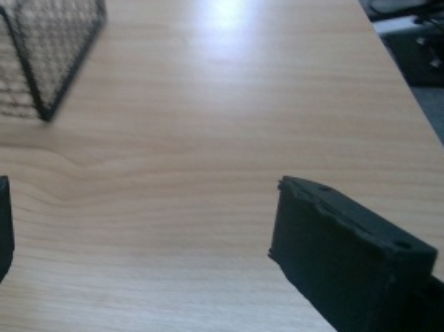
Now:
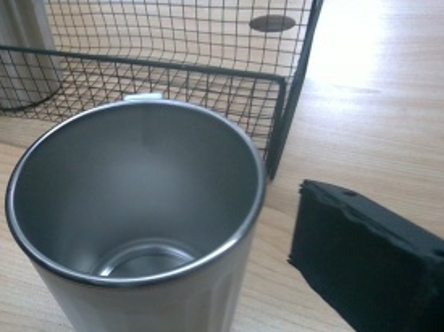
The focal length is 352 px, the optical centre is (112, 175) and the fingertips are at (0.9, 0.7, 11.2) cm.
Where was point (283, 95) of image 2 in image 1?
[18, 30]
